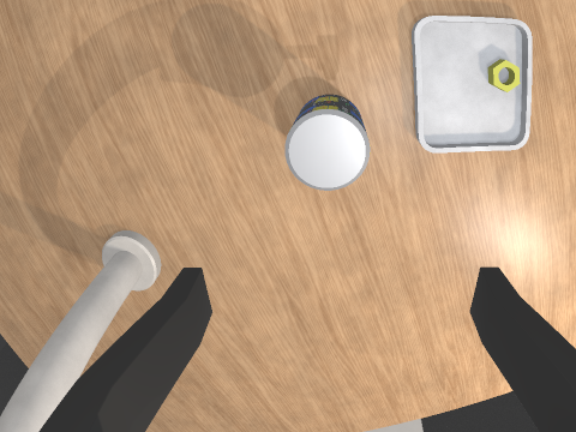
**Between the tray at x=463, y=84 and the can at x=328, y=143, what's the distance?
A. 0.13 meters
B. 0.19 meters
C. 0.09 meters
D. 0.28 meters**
B. 0.19 meters

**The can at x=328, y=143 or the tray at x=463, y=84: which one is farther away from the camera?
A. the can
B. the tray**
B. the tray

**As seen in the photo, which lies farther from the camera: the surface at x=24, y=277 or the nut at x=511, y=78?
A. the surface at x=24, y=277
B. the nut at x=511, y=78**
A. the surface at x=24, y=277

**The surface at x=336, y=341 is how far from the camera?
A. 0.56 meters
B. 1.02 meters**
A. 0.56 meters

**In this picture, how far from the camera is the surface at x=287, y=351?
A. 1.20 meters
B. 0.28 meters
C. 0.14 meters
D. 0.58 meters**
D. 0.58 meters

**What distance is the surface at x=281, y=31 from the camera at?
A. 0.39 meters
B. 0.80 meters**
A. 0.39 meters

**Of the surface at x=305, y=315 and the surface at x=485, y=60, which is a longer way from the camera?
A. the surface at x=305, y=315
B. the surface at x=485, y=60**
A. the surface at x=305, y=315

